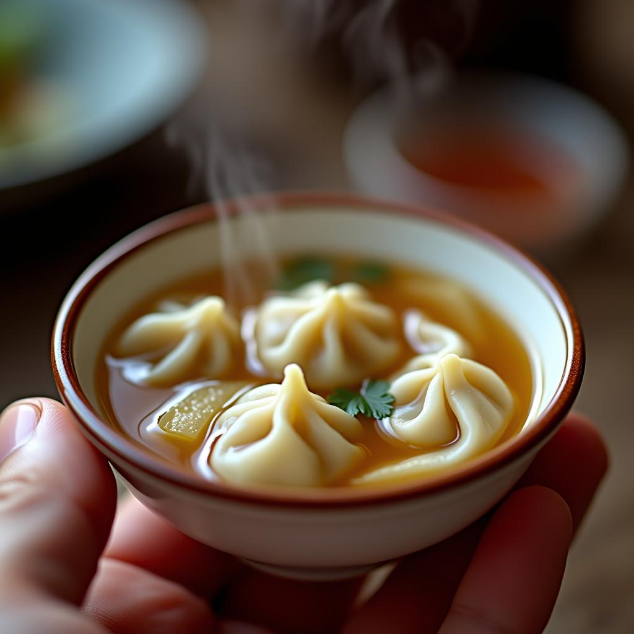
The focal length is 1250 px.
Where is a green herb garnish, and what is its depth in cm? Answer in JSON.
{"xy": [365, 400], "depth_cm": 25.4}
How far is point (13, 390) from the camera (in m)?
0.348
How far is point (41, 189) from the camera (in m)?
0.370
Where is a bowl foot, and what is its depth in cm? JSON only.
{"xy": [313, 571], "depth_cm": 24.1}
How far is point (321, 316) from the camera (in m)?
0.271
